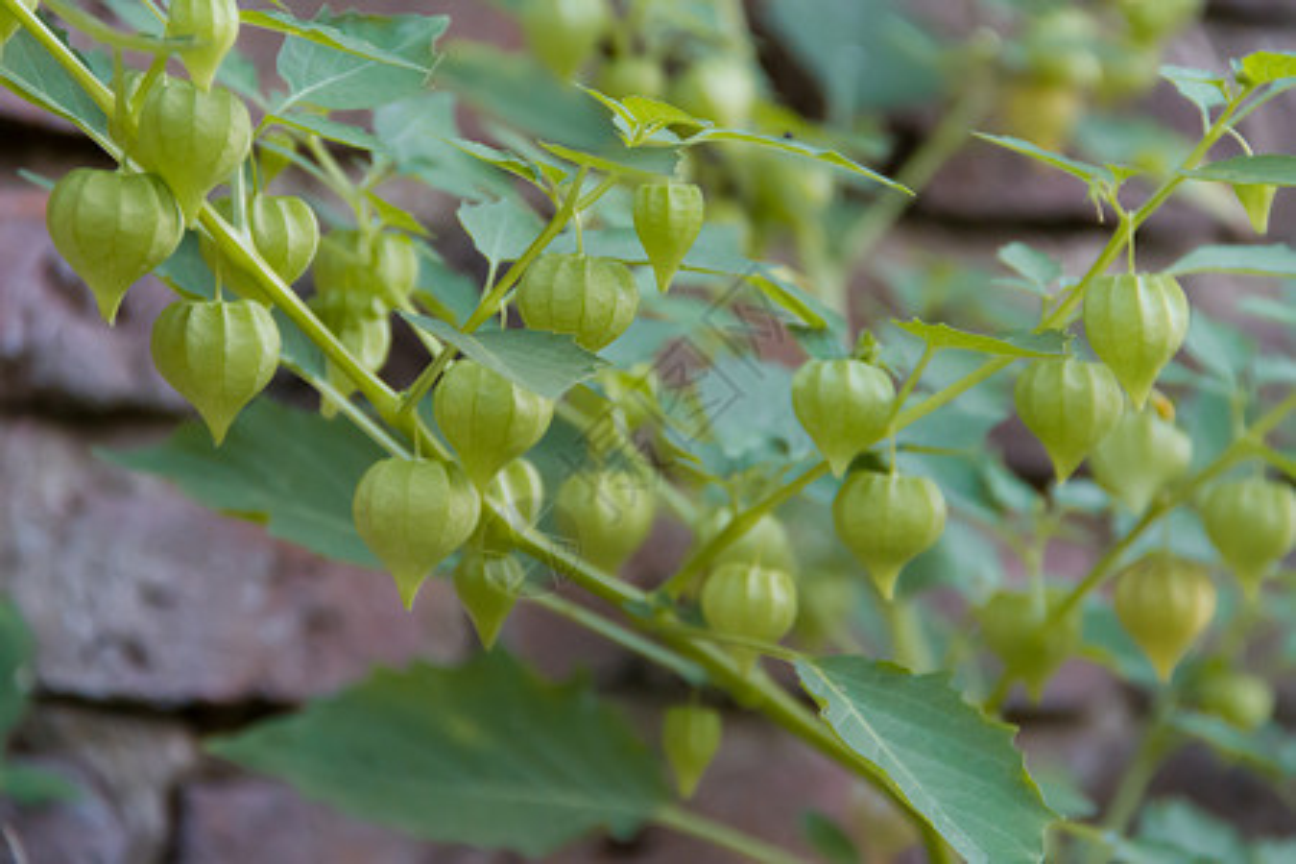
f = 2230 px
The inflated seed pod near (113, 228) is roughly 26 millimetres across.
